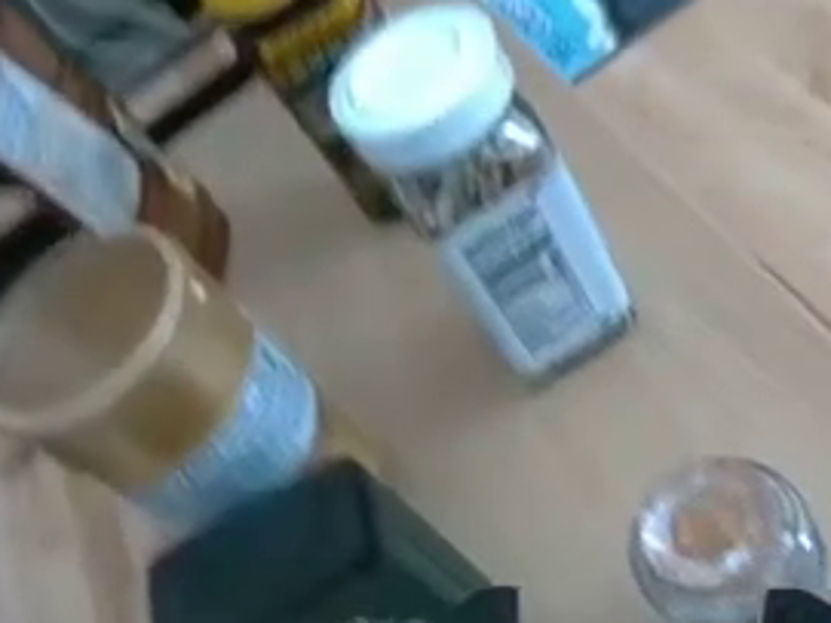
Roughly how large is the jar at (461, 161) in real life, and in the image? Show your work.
Real size ~ 11.2 cm
Edge pixels: (387, 21), (570, 366)
Size in the image = sqrt((570 - 387)**2 + (366 - 21)**2) = 391 px
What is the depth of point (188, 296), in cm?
23.6
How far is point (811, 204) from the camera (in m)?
0.498
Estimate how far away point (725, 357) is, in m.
0.298
